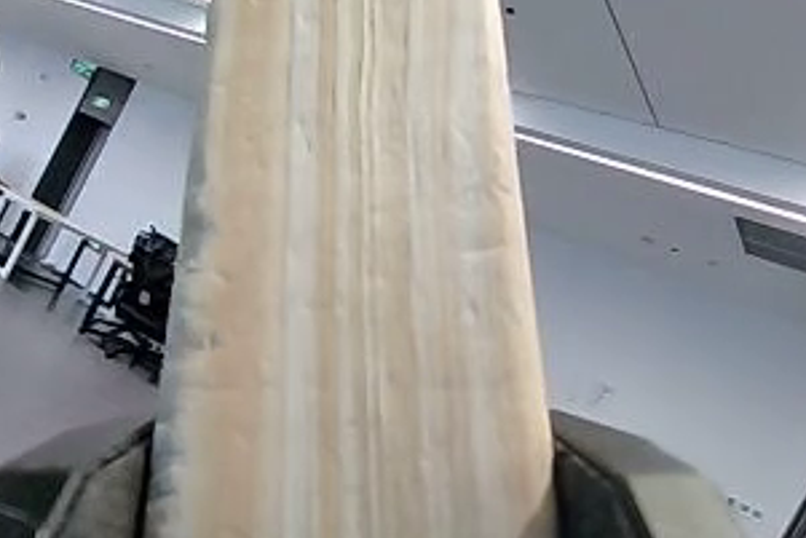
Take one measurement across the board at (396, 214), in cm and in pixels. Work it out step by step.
True size ≈ 3.8 cm
Edge pixels: (186, 230), (520, 206)
Size in pixels = √((520 − 186)² + (230 − 206)²) = 335 px
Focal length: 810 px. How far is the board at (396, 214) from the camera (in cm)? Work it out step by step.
Distance from the camera = focal length × true size / size in pixels = 810 × 3.8 / 335 = 9.2 cm
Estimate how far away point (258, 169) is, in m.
0.09
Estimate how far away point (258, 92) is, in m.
0.10
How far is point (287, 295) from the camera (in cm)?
8.6
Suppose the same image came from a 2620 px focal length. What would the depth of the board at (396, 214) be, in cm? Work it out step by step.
Distance from the camera = focal length × true size / size in pixels = 2620 × 3.8 / 335 = 29.7 cm
